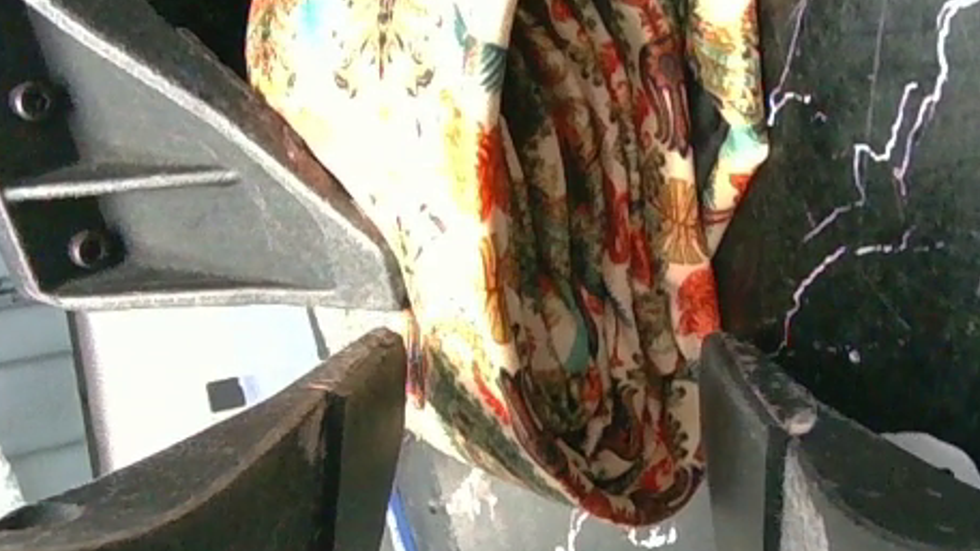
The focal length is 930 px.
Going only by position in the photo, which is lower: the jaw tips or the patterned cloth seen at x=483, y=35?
the jaw tips
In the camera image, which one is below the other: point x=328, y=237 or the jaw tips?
the jaw tips
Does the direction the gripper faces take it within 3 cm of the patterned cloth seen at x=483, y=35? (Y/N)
N
